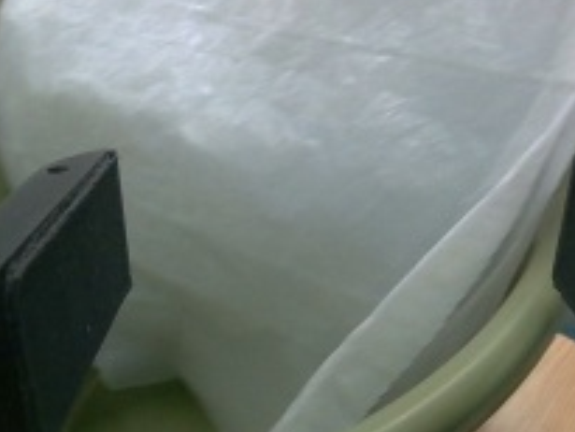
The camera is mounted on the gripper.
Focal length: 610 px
Operator: the spot at pixel column 514, row 96 or the spot at pixel column 186, row 267 nearer to camera
Robot: the spot at pixel column 514, row 96
Operator: how far away is the spot at pixel column 7, row 405 from the camera in this shot
Robot: approximately 76 mm
Operator: Which of the spot at pixel column 301, row 32 or the spot at pixel column 18, row 133 is the shorter distance from the camera?
Robot: the spot at pixel column 301, row 32
Operator: How far off is the spot at pixel column 206, row 324 from whoever took this picture?
Robot: approximately 183 mm
Operator: depth of the spot at pixel column 318, row 315
Robot: approximately 159 mm
Operator: What's the length of the vector from the spot at pixel column 7, row 405 to the spot at pixel column 18, row 133?
Robot: approximately 161 mm
Operator: distance the spot at pixel column 301, row 32 and the spot at pixel column 318, row 315
Robot: approximately 75 mm
